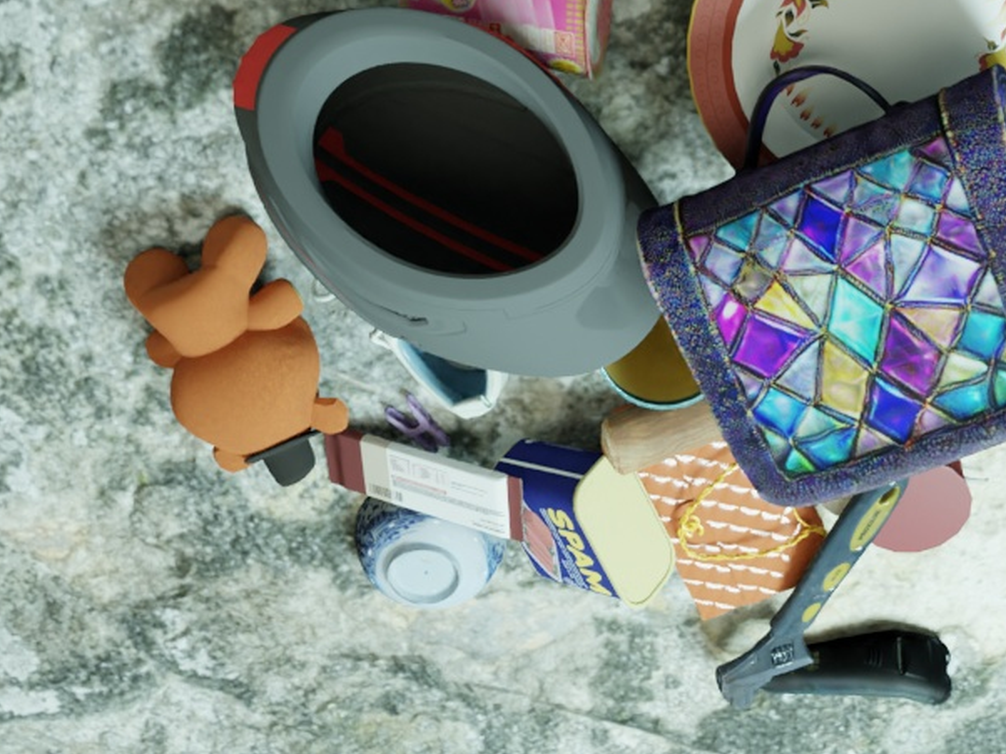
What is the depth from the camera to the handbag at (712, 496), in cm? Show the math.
Edge pixels: (627, 406), (745, 607)
Actual span across the line of sight: about 16.4 cm
Span in the image = sqrt((745 - 627)^2 + (607 - 406)^2) = 233 px
Focal length: about 1530 px
Depth = focal length * actual span / span in the image = 1530 * 16.4 / 233 = 107.7 cm
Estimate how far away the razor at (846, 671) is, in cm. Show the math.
Edge pixels: (766, 683), (949, 696)
Actual span across the line of sight: about 14.1 cm
Span in the image = sqrt((949 - 766)^2 + (696 - 683)^2) = 183 px
Depth = focal length * actual span / span in the image = 1530 * 14.1 / 183 = 117.9 cm
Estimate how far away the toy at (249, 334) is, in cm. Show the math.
Edge pixels: (208, 230), (308, 472)
Actual span across the line of sight: about 16.9 cm
Span in the image = sqrt((308 - 208)^2 + (472 - 230)^2) = 262 px
Depth = focal length * actual span / span in the image = 1530 * 16.9 / 262 = 98.7 cm
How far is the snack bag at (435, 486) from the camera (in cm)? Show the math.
Edge pixels: (324, 450), (519, 511)
Actual span across the line of sight: about 14.1 cm
Span in the image = sqrt((519 - 324)^2 + (511 - 450)^2) = 204 px
Depth = focal length * actual span / span in the image = 1530 * 14.1 / 204 = 105.8 cm
